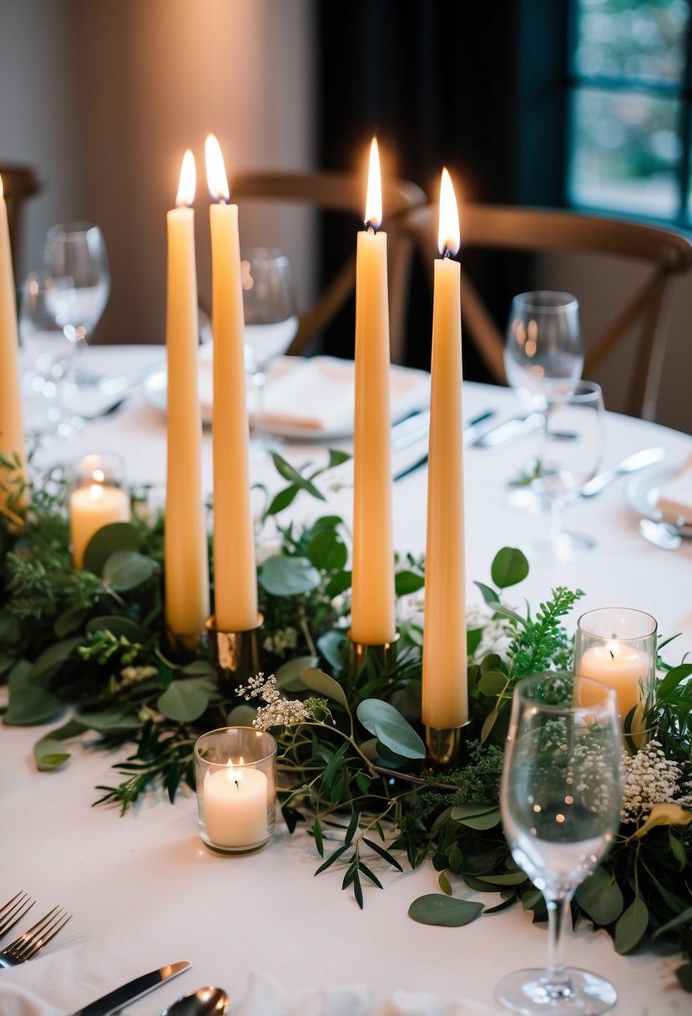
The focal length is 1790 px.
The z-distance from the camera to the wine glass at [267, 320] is 145cm.
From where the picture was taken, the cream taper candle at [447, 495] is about 95cm away.
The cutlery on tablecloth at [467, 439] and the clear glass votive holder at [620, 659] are 54cm apart.
